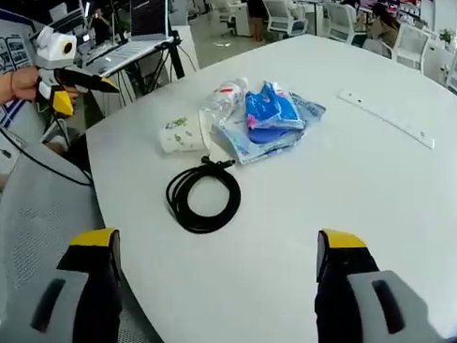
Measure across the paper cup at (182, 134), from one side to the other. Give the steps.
Physical size ≈ 5.7 cm
Edges: (178, 118), (186, 150)
Size in pixels = √((186 − 178)² + (150 − 118)²) = 33 px
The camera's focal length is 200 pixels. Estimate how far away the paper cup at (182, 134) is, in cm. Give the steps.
Distance from the camera = focal length × physical size ÷ size in pixels = 200 × 5.7 ÷ 33 = 34.5 cm
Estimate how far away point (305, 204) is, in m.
0.24
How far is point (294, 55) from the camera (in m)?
0.67
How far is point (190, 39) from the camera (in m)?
1.89
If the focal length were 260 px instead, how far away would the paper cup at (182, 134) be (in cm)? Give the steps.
Distance from the camera = focal length × physical size ÷ size in pixels = 260 × 5.7 ÷ 33 = 44.9 cm
